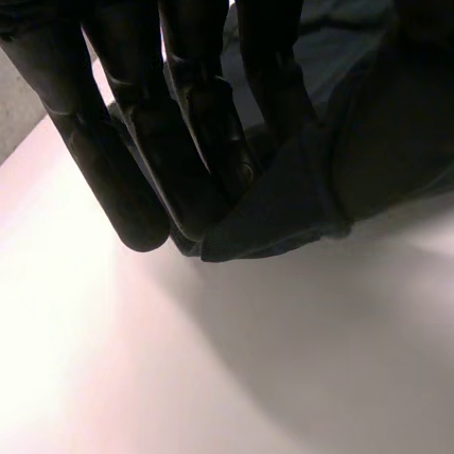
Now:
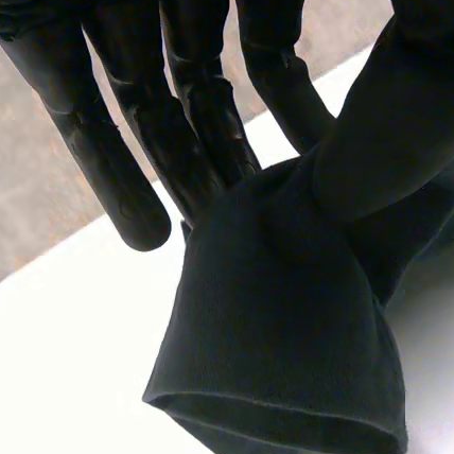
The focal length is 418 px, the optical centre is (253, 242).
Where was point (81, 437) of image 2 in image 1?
out of view
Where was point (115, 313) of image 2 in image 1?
[50, 328]
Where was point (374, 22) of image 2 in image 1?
out of view
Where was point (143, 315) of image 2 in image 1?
[102, 316]
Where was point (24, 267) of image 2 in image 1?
out of view
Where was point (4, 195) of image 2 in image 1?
out of view
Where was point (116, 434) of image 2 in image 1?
out of view
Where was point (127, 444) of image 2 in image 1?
out of view
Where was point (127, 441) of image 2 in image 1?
out of view
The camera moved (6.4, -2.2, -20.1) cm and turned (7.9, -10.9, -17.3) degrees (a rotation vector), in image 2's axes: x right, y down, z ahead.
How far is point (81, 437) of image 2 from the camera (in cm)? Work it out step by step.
Match in image 1: out of view, so can't triangulate
Estimated depth ≈ 38.2 cm
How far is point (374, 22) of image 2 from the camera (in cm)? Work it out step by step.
Match in image 1: out of view, so can't triangulate
Estimated depth ≈ 84.6 cm
